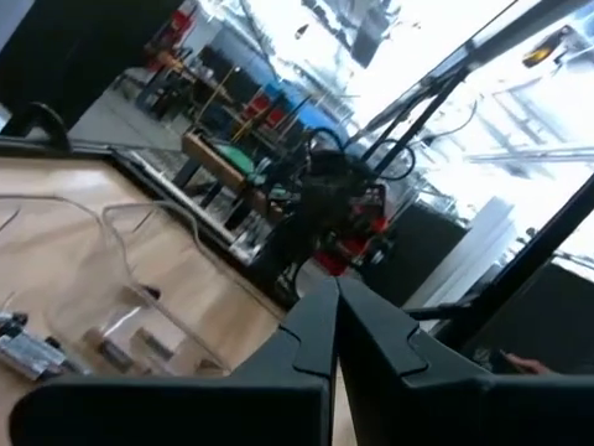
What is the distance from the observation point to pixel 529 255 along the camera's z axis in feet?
2.364

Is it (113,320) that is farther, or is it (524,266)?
(524,266)

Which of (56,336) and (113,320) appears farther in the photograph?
(113,320)

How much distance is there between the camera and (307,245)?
0.755 metres

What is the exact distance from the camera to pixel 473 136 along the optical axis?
4105 millimetres

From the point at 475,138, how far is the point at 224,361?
424.0cm

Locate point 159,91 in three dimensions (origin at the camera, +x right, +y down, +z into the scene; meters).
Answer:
(-1.469, -1.405, 4.292)

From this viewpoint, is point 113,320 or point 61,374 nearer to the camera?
point 61,374

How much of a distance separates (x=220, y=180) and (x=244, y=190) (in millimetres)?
121

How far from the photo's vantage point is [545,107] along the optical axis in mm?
3361

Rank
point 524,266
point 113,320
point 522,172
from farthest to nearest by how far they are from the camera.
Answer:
point 522,172 > point 524,266 > point 113,320

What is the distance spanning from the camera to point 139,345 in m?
0.398

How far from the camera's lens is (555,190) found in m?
3.738

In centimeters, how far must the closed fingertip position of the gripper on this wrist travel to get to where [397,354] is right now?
4.6

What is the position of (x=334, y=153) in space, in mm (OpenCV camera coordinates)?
(60, -110, 633)

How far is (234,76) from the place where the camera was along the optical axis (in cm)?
416.9

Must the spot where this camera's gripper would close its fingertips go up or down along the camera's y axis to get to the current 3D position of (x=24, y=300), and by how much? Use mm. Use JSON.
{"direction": "down", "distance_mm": 46}

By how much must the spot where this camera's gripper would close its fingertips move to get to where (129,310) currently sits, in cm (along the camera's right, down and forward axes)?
(-19.3, 7.4, 32.3)

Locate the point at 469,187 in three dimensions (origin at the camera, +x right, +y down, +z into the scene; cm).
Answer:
(183.0, -37.4, 421.0)

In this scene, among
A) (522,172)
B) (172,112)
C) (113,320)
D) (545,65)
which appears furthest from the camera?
(172,112)

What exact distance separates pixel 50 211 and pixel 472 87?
395.9cm

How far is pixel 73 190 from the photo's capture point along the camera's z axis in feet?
1.892

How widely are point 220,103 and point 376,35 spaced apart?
170.1cm

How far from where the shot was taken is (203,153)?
1.860 m

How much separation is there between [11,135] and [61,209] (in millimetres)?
185

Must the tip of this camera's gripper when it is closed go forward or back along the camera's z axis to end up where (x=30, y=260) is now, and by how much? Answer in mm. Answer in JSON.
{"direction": "forward", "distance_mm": 282}

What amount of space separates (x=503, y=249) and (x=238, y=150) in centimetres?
293.8
